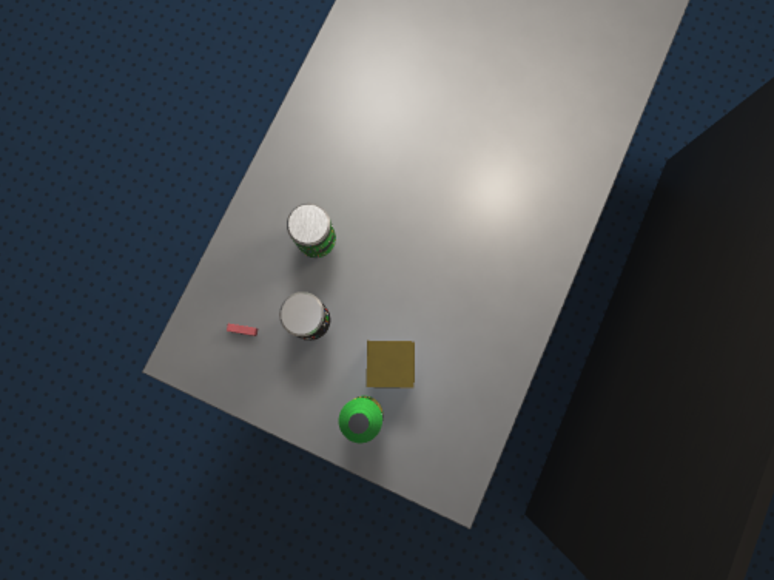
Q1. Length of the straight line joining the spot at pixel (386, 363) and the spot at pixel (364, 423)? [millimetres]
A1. 138mm

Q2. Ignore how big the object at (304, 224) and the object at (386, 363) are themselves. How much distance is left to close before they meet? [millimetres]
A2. 180mm

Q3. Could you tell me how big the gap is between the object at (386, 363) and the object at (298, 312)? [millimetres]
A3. 78mm

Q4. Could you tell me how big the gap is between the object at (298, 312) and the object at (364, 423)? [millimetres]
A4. 125mm

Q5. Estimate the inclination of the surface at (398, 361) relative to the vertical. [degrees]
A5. 90 deg

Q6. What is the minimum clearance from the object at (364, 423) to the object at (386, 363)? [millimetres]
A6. 16mm

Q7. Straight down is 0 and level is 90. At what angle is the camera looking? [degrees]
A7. 9 deg

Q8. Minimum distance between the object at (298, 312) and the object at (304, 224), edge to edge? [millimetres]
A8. 78mm

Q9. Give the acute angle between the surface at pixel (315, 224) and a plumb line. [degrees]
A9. 90 deg

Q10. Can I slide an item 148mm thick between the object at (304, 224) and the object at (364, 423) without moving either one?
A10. Yes

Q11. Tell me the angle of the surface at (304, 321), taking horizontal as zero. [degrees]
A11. 0 deg

